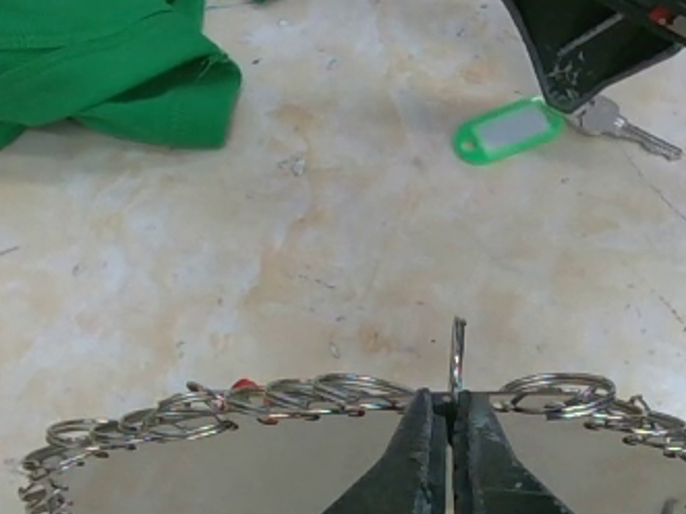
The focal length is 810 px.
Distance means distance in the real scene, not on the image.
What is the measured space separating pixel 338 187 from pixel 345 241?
2.6 cm

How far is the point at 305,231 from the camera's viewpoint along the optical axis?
0.331 meters

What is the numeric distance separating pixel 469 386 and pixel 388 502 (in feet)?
0.663

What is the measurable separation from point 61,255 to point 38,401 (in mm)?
61

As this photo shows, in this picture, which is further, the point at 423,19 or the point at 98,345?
the point at 423,19

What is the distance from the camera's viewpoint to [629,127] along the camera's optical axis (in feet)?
1.108

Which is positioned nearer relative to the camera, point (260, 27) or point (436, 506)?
point (436, 506)

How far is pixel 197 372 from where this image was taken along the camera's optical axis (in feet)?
1.000

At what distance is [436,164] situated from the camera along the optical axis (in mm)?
340

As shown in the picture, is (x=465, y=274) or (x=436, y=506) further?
(x=465, y=274)

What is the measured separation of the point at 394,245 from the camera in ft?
1.058

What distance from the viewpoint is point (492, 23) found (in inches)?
14.87

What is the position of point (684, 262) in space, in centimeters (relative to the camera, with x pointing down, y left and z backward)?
(0.2, -13.4, -30.3)

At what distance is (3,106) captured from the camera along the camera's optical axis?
1.089ft

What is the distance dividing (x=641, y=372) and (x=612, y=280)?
39 millimetres

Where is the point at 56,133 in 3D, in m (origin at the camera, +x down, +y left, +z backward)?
(-0.052, 0.122, -0.371)

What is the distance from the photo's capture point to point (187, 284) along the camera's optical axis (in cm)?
32.4

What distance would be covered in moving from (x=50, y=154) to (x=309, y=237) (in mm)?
122

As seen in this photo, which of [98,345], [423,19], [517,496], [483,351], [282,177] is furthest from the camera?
[423,19]

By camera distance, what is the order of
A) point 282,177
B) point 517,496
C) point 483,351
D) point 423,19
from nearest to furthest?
1. point 517,496
2. point 483,351
3. point 282,177
4. point 423,19

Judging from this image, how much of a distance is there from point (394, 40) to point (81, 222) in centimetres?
15.9

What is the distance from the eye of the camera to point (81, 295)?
0.328 m

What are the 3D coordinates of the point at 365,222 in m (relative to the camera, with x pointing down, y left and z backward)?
(-0.013, -0.010, -0.329)
